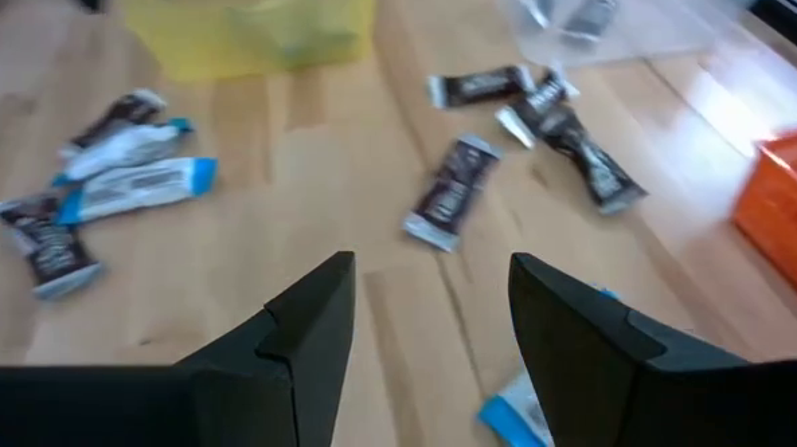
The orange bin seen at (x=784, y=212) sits 8.9 inches from the gripper's fingertips.
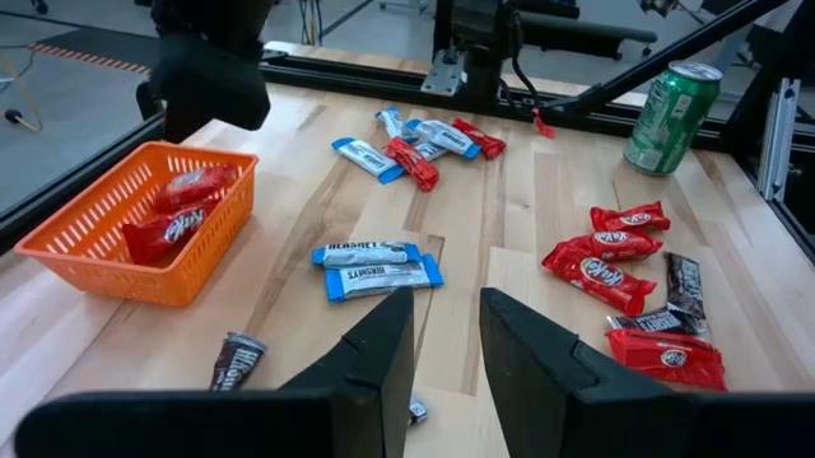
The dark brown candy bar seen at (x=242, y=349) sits 8.7 inches from the gripper's fingertips.
